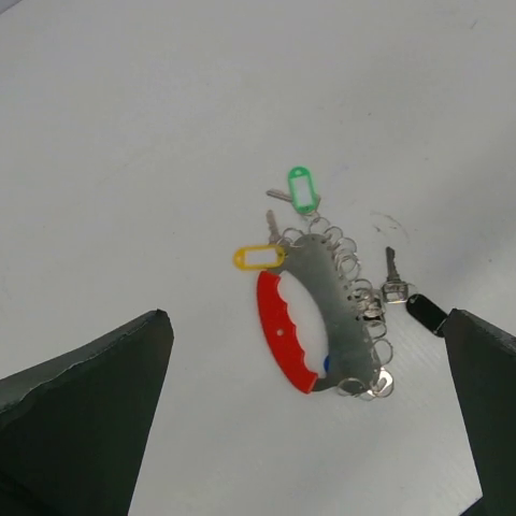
Considering only the image's vertical axis, the way the green tag seen at column 304, row 199 lies from the red grip seen at column 280, row 328 is up.
The sideways direction that takes the gripper toward the red grip seen at column 280, row 328 is left.
To come in line with the gripper, the yellow tag seen at column 254, row 257 has to travel across the image to the right.
The correct sideways move for the gripper to line up with the green tag seen at column 304, row 199 is to the left.
